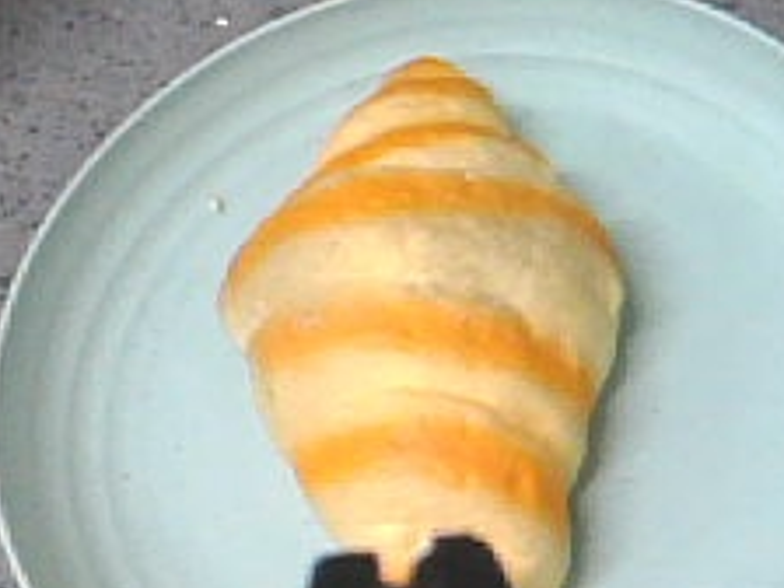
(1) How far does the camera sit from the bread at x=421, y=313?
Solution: Estimated at 33.3 cm.
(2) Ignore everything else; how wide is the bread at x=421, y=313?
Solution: About 8.1 cm, judging by the image.
